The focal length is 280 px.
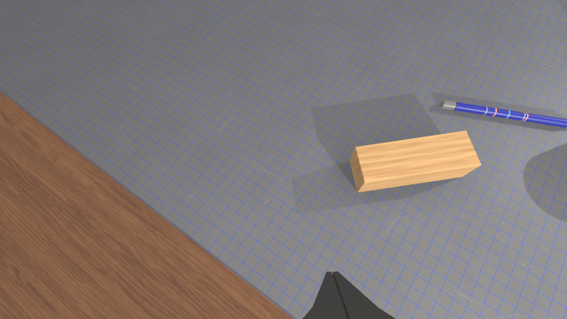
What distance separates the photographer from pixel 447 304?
254 millimetres

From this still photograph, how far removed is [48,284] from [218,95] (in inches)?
52.32

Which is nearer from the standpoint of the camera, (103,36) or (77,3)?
(103,36)

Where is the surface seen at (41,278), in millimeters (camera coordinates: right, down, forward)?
(-1000, 492, 1165)

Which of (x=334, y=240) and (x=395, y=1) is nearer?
(x=334, y=240)

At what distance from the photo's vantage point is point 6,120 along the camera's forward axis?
148.3 cm

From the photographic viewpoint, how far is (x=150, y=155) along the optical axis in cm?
32.7

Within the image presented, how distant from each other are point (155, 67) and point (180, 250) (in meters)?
0.984

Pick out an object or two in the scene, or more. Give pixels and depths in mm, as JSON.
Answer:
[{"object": "pen", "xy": [504, 113], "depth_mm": 315}, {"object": "block", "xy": [413, 161], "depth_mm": 271}]

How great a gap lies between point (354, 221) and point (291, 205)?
2.63 inches

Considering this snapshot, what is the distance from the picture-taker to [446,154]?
272 millimetres

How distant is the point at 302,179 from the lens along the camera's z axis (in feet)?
1.005

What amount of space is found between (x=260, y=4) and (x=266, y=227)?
32.1cm

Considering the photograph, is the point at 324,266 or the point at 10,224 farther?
the point at 10,224

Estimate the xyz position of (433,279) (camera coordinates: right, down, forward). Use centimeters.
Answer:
(13.9, 11.1, 26.2)

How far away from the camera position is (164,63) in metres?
0.379

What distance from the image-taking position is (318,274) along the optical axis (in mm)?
269

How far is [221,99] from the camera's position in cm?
35.2
